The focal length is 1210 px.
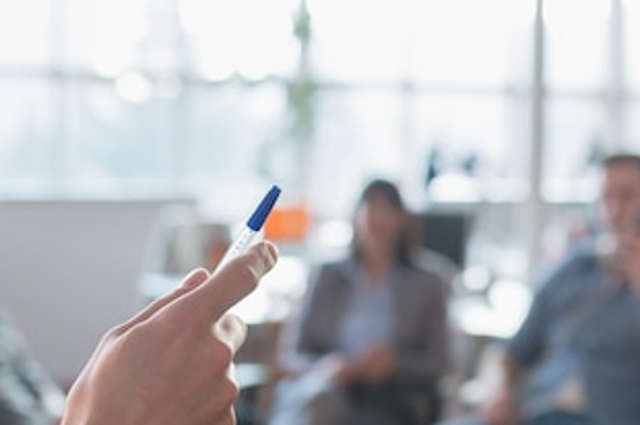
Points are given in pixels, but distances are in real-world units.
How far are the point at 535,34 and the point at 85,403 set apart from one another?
4.24 meters

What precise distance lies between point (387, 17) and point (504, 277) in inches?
133

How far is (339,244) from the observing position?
5200 millimetres

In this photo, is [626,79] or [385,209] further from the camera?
[626,79]

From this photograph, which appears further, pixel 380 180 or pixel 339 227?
pixel 339 227

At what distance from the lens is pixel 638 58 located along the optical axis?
9252 mm

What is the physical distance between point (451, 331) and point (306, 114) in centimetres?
384

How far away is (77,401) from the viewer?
0.69 meters

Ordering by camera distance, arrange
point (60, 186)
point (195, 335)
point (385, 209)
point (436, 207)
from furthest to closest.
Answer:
point (60, 186), point (436, 207), point (385, 209), point (195, 335)

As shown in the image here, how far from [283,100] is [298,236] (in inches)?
118

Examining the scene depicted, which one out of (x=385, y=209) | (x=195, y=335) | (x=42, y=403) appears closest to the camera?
(x=195, y=335)

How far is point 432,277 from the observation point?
312 cm

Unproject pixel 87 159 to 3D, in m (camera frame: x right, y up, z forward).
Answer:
(-1.44, 0.32, 7.66)

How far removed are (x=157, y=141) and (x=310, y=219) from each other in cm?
269

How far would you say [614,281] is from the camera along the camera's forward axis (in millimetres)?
2641

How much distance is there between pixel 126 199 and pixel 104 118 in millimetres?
877

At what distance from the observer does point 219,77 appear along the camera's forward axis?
23.9ft

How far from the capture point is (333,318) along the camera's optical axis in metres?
3.14

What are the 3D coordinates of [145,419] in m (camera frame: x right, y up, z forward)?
(-0.09, -0.11, 0.66)

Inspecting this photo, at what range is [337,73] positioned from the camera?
8.05 m

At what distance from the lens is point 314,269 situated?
3202 millimetres

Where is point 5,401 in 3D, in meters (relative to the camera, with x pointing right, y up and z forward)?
(-0.60, -0.36, 2.36)

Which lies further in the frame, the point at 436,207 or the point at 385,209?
the point at 436,207
